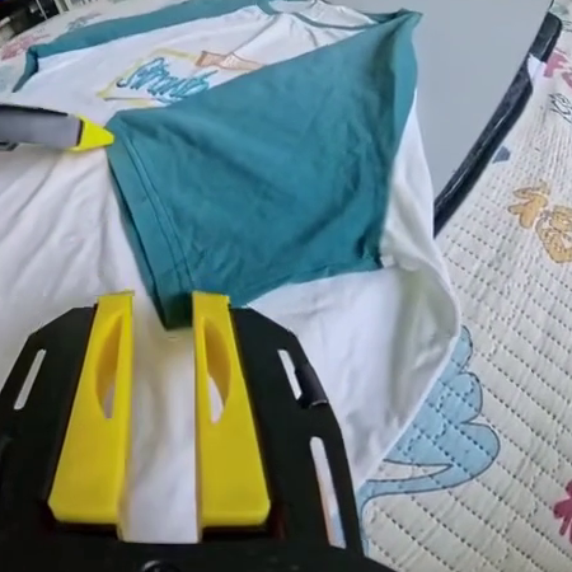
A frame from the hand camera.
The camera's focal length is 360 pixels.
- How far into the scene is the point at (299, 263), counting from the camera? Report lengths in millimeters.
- around 294 mm
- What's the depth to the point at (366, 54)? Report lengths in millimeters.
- around 476 mm
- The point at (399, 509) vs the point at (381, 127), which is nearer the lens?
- the point at (399, 509)
